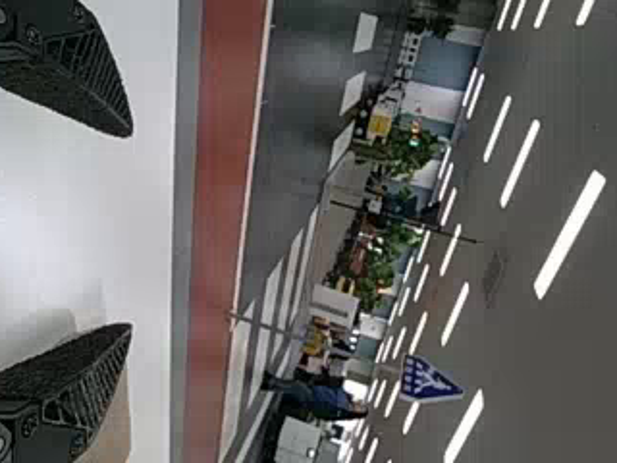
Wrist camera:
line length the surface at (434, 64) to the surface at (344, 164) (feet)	28
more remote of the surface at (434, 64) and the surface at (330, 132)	surface at (434, 64)
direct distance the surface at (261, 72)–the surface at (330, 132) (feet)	11
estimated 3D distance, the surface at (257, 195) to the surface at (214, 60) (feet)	5
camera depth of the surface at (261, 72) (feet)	9
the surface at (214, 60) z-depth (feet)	7
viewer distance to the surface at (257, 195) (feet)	12
